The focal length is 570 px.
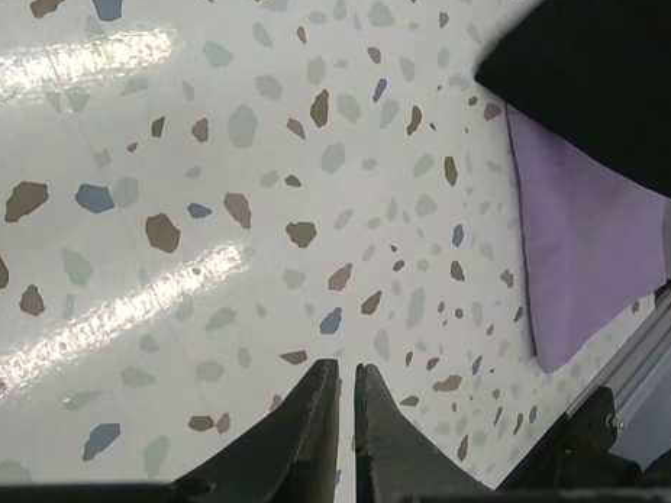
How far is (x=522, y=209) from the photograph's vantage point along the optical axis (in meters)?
0.435

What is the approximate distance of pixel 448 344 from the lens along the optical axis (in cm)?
40.1

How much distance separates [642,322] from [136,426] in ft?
1.829

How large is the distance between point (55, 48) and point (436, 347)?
283 millimetres

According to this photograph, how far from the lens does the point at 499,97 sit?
40.7 cm

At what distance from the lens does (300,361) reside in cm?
32.2

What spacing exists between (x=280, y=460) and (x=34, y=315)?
0.634ft

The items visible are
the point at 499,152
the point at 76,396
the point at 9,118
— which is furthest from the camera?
the point at 499,152

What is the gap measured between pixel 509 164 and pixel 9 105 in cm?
32.6

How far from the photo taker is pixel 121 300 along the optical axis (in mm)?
258

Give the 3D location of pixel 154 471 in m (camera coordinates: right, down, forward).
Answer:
(-0.087, 0.106, 0.274)

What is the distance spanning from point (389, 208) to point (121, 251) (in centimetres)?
16.3

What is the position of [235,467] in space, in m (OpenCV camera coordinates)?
(-0.014, 0.030, 0.079)

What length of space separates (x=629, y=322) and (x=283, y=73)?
1.577ft

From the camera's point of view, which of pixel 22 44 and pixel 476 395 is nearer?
pixel 22 44

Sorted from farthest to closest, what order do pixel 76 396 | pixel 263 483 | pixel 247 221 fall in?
pixel 247 221 → pixel 76 396 → pixel 263 483

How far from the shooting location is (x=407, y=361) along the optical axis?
0.376 meters

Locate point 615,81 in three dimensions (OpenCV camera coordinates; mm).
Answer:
(207, -126, 408)

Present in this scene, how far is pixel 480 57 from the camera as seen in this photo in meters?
0.394

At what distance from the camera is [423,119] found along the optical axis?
1.199 feet

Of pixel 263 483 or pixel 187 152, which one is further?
pixel 187 152

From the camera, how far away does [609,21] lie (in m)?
0.427

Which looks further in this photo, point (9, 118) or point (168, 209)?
point (168, 209)
